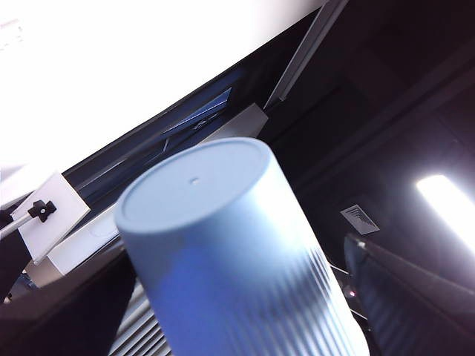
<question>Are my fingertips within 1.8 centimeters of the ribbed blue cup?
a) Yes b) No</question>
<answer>b</answer>
